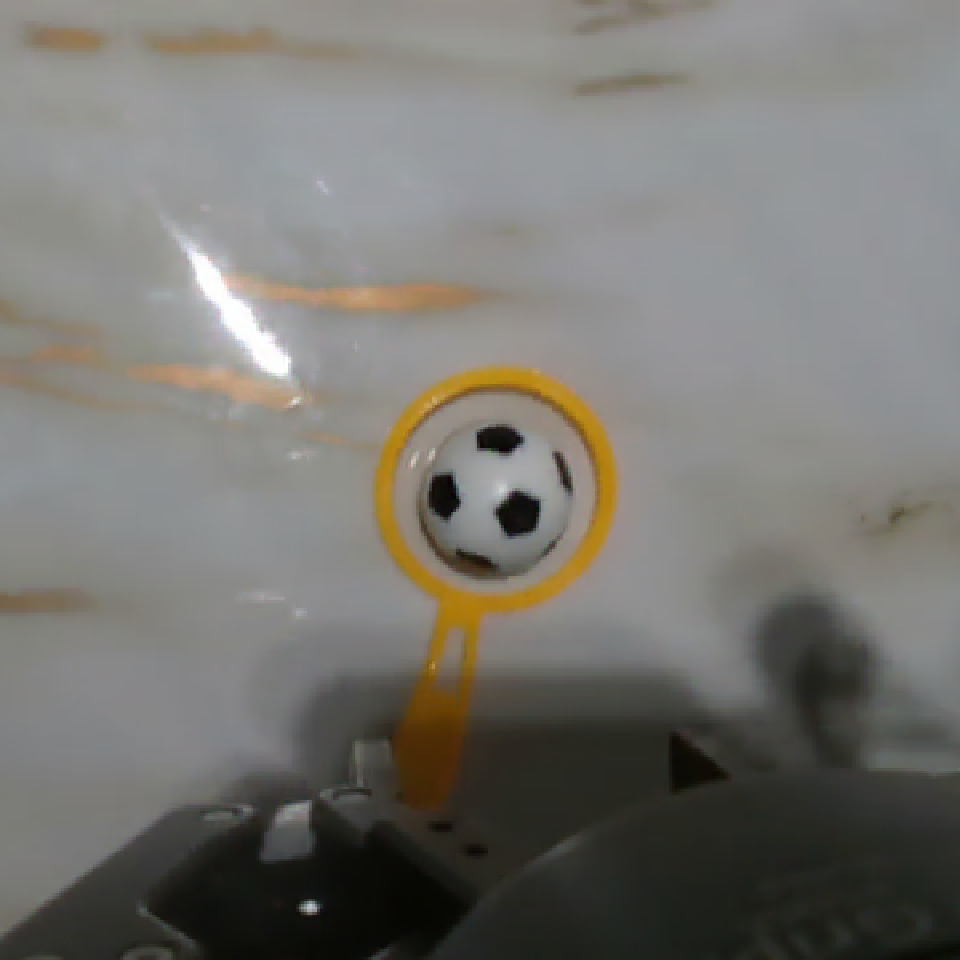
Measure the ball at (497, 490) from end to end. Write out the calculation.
Physical span ≈ 3.4 cm
Edges: (497, 422), (497, 574)
Span in the image = 574 - 422 = 152 px
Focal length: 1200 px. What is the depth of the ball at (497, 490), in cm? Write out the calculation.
Distance = focal length × physical span / span in the image = 1200 × 3.4 / 152 = 26.8 cm
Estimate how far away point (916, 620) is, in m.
0.303
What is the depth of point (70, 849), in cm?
29.6
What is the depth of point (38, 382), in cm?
29.6
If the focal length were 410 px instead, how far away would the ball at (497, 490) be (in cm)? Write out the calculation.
Distance = focal length × physical span / span in the image = 410 × 3.4 / 152 = 9.2 cm
